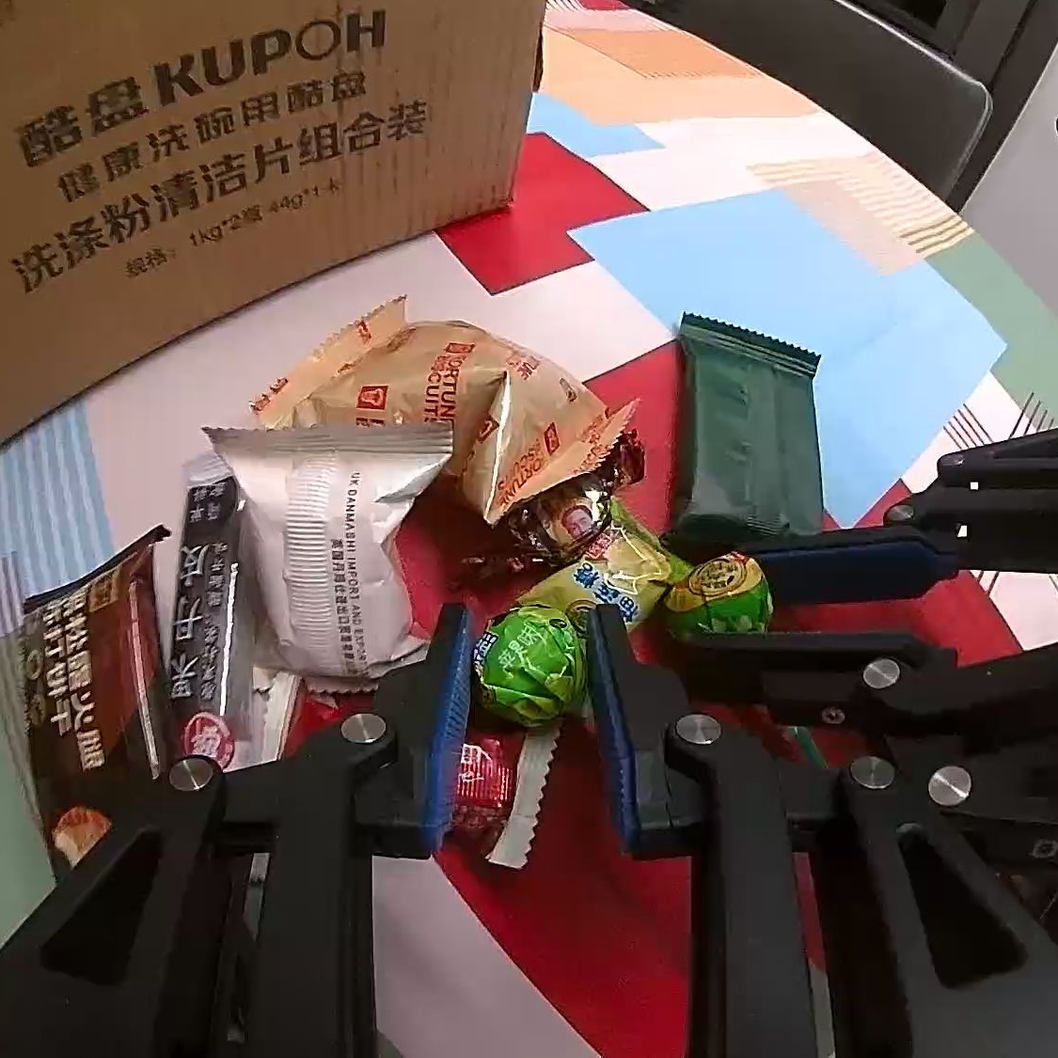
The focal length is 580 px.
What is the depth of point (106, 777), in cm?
8.2
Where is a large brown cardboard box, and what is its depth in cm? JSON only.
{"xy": [183, 87], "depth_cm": 10.0}
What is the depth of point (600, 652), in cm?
10.0
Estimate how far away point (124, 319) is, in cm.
14.0
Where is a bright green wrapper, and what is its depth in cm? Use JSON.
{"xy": [528, 660], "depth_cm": 10.7}
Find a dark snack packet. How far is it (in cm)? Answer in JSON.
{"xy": [748, 435], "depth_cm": 16.1}
